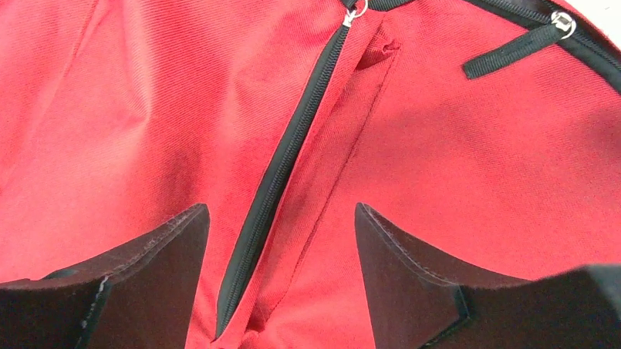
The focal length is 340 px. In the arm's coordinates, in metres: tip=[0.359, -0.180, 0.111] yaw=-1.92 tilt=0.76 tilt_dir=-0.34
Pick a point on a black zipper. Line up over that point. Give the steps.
Black zipper: pixel (256, 227)
Spot straight below the gripper: (284, 192)
Gap right in the image ≈ -0.016 m
Gap up in the image ≈ -0.022 m
Image right, in the arm's axes = (cos(yaw), sin(yaw)) = (cos(-1.92), sin(-1.92)) = (-0.342, -0.940)
Image up, in the arm's axes = (-sin(yaw), cos(yaw)) = (0.940, -0.342)
Move = gap right × image right + gap up × image up = -0.016 × (-0.342, -0.940) + (-0.022) × (0.940, -0.342) = (-0.015, 0.023) m
Goal = tip + move = (0.359, -0.180) + (-0.015, 0.023) = (0.344, -0.157) m
Length of the move = √((-0.015)² + 0.023²) = 0.027 m
Lined up before moving (within 0.02 m)? 0.027 ≥ 0.02, so no
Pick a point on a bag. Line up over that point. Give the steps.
Bag: pixel (278, 102)
Spot straight below the gripper: (284, 192)
Gap right in the image ≈ -0.003 m
Gap up in the image ≈ 0.052 m
Image right, in the arm's axes = (cos(yaw), sin(yaw)) = (cos(-1.92), sin(-1.92)) = (-0.342, -0.940)
Image up, in the arm's axes = (-sin(yaw), cos(yaw)) = (0.940, -0.342)
Move = gap right × image right + gap up × image up = -0.003 × (-0.342, -0.940) + 0.052 × (0.940, -0.342) = (0.050, -0.015) m
Goal = tip + move = (0.359, -0.180) + (0.050, -0.015) = (0.409, -0.195) m
Length of the move = √(0.050² + (-0.015)²) = 0.052 m
Lined up before moving (within 0.02 m)? 0.052 ≥ 0.02, so no
